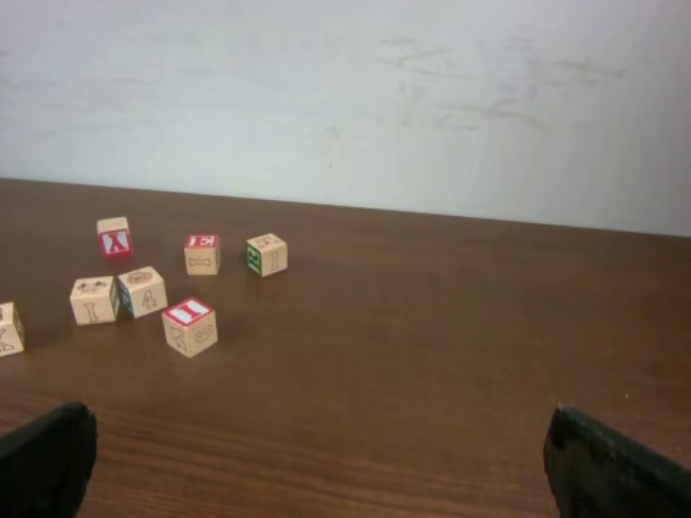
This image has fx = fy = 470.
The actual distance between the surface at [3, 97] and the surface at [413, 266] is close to 60.0 cm.
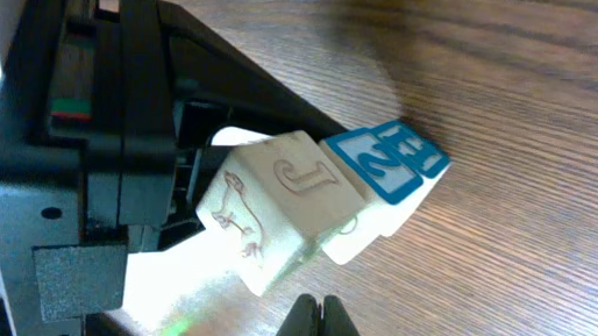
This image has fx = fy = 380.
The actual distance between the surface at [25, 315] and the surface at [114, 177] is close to 3.9 cm.
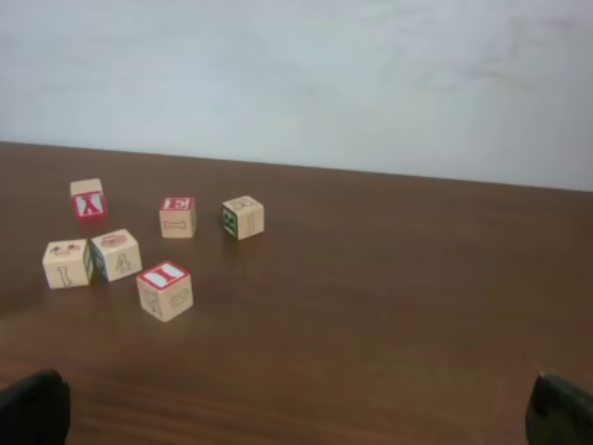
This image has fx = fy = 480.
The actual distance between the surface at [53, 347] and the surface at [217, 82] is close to 38.4 cm.
